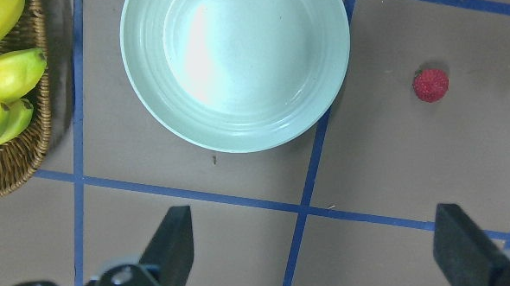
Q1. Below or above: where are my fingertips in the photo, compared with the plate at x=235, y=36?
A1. Below.

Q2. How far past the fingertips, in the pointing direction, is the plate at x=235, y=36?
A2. 226 millimeters.

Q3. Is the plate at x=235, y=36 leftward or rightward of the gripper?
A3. Left.

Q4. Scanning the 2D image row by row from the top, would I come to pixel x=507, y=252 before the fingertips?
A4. No.

